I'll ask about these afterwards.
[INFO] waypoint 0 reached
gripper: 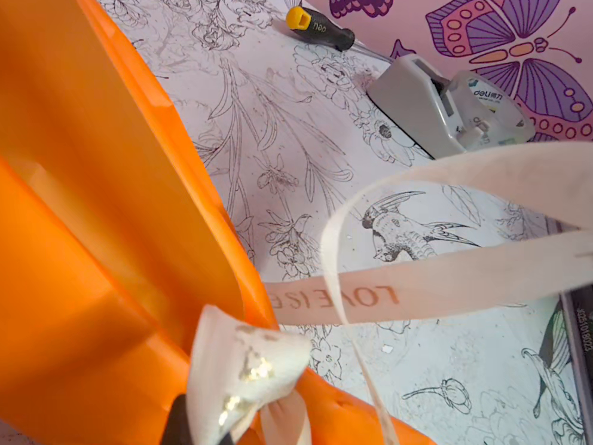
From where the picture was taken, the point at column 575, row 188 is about 13.1 centimeters away.
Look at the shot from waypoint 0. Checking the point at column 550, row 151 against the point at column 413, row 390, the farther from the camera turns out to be the point at column 413, row 390.
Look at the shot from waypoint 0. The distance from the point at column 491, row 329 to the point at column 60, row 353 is 31.6 centimeters.
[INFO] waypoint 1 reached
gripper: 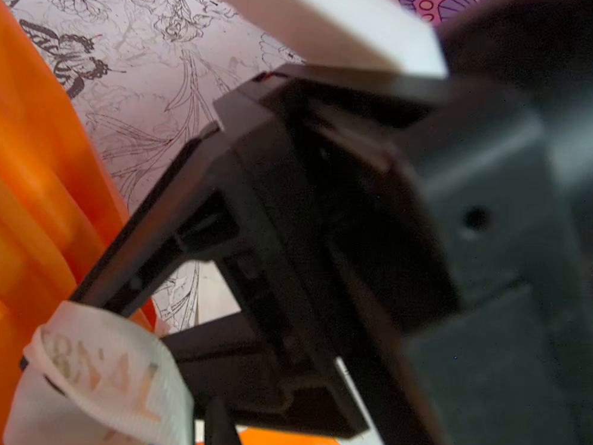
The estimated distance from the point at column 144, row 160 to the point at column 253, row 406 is 20.7 centimeters.
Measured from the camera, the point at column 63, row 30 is 28.4 centimeters away.
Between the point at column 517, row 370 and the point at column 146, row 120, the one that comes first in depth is the point at column 517, row 370.
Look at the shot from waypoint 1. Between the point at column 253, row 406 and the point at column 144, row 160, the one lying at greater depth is the point at column 144, row 160.
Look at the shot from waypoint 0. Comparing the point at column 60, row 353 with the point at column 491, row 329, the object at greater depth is the point at column 491, row 329.
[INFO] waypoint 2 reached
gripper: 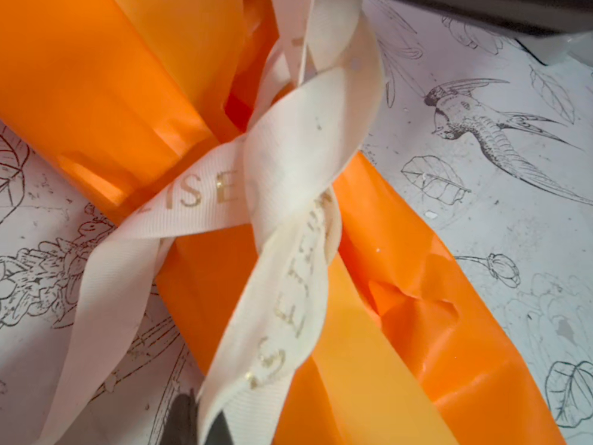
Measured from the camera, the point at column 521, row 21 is 10.6 centimeters away.
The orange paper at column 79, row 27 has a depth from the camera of 10.6 centimeters.
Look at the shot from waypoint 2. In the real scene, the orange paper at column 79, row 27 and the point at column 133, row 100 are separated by 2.6 centimeters, point to point.
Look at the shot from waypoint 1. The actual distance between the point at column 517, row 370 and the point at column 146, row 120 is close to 27.8 centimeters.
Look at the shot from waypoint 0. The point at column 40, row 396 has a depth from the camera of 10.9 centimeters.
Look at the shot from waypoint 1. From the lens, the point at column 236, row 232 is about 7.6 centimeters away.
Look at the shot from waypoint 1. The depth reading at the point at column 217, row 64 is 36.9 centimeters.
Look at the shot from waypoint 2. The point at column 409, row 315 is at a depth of 16.2 centimeters.
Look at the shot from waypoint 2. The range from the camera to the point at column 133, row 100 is 11.9 centimeters.
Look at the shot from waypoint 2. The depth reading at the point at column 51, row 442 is 12.4 centimeters.
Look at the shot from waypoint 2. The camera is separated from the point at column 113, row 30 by 10.9 centimeters.
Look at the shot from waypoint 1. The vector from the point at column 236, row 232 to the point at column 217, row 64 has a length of 33.3 centimeters.
